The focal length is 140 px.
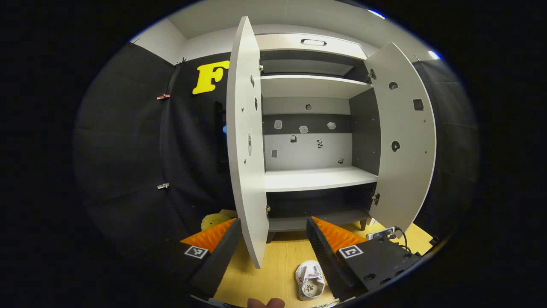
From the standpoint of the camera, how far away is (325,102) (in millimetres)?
657

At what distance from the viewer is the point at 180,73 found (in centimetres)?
71.6

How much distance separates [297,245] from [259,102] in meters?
0.648

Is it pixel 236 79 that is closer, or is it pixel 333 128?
pixel 236 79

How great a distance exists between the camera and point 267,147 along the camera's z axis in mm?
703

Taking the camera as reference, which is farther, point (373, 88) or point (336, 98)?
point (336, 98)

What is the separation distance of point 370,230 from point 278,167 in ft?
2.098

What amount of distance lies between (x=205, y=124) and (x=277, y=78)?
0.591 metres

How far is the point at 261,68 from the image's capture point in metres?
0.411

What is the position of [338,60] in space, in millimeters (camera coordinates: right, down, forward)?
(314, -523, 454)

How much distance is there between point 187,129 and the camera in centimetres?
78.0

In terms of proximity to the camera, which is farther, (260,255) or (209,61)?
(209,61)

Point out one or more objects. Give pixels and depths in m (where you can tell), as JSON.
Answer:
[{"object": "cabinet shelves", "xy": [316, 178], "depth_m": 0.530}, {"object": "white shoe", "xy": [311, 280]}]

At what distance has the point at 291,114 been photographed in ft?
2.205

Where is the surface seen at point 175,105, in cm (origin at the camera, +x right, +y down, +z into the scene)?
(-71.8, -41.3, 74.7)

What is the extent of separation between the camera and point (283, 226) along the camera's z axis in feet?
1.525

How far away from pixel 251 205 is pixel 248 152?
0.120m

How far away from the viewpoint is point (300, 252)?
1.378 ft
